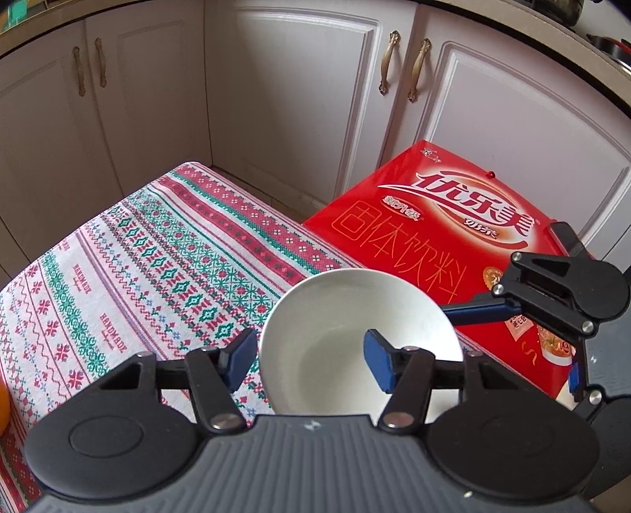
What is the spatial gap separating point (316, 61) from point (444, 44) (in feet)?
0.961

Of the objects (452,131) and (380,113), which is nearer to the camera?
(452,131)

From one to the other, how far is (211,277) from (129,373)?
0.489ft

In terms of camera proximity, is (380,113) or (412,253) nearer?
(412,253)

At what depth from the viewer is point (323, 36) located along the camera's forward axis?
501mm

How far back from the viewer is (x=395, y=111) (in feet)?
1.788

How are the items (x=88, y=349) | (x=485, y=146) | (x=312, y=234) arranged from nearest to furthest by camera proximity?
(x=88, y=349)
(x=312, y=234)
(x=485, y=146)

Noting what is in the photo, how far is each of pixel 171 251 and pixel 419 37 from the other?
0.561m

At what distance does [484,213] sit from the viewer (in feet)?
1.130

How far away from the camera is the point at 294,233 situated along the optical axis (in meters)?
0.265

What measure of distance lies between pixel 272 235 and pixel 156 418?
214mm

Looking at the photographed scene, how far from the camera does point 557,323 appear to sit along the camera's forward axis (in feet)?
0.380

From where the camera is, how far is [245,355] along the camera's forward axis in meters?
0.124

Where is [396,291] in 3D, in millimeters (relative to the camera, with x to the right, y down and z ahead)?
(51, 16, 174)

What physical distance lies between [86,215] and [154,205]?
2.230 feet

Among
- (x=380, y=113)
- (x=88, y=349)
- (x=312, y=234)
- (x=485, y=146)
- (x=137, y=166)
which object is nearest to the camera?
(x=88, y=349)

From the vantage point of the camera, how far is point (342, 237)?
0.926 feet

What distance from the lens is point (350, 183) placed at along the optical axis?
73.8 cm

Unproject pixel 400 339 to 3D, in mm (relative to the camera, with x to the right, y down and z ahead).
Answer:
(55, 46, 173)

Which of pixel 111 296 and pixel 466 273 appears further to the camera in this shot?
pixel 466 273

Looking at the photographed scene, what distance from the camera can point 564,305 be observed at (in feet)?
0.407

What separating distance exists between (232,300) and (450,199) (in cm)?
29.7

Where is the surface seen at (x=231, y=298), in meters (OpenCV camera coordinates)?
(-0.061, 0.025, 0.216)
